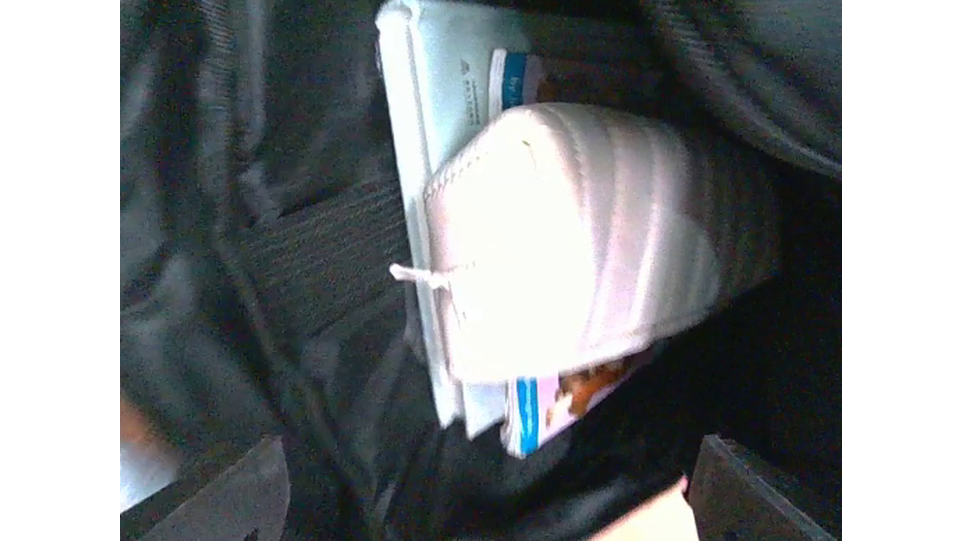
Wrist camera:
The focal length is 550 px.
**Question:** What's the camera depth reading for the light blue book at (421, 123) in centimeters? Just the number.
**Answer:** 17.7

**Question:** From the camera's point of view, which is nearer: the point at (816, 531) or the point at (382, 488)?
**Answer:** point at (816, 531)

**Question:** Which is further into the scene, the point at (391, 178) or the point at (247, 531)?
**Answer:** point at (391, 178)

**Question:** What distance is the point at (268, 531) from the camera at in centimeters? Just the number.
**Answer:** 9.1

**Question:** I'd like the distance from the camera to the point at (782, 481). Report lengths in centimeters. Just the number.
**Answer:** 7.5

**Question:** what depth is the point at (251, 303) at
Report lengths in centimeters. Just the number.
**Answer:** 16.1

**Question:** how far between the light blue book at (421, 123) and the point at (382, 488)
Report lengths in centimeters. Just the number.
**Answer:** 12.9

